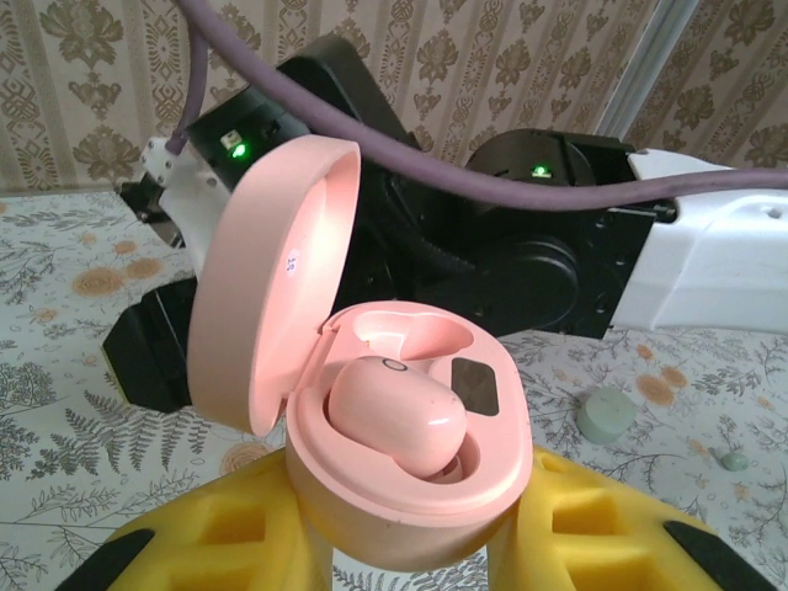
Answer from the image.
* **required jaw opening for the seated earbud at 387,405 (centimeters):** 1.3
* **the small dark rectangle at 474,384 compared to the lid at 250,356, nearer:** lid
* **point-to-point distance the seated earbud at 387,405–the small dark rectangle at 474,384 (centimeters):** 2.4
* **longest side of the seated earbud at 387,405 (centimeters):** 2.0
